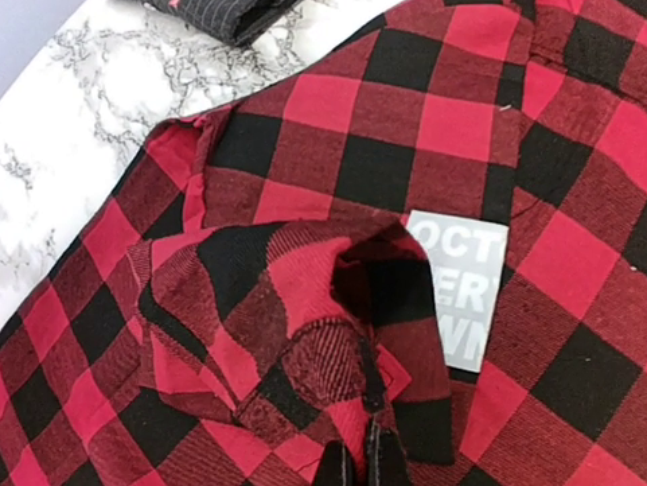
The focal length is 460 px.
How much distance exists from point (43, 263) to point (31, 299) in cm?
2.9

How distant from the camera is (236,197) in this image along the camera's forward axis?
248 mm

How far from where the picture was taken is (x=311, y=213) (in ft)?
0.796

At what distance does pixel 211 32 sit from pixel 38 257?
214mm

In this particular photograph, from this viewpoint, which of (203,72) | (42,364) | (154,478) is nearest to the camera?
(154,478)

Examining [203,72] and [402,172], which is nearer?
[402,172]

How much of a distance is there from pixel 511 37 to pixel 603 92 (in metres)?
0.066

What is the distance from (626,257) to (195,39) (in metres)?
0.338

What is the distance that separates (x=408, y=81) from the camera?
24.9 cm

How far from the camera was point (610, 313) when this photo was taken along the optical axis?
18.6 centimetres

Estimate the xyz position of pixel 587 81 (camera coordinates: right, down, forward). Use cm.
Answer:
(14.9, -9.1, 22.2)

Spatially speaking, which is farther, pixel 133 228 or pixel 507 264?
pixel 133 228

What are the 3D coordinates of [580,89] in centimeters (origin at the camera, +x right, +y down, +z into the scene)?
(14.4, -8.6, 22.3)

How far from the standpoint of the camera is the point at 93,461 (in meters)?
0.230

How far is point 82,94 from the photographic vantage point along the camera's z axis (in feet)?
1.197

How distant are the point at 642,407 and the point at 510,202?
0.119m

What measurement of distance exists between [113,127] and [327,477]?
0.333 m

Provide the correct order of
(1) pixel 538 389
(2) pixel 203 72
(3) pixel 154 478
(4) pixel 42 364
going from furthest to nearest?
(2) pixel 203 72
(4) pixel 42 364
(3) pixel 154 478
(1) pixel 538 389

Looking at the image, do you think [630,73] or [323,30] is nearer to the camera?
[630,73]

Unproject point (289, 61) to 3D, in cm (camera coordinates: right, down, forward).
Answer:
(-2.4, -12.4, 30.0)

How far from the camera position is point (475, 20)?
0.794 ft

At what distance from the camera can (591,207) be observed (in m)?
0.202

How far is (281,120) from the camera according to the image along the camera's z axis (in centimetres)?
25.6
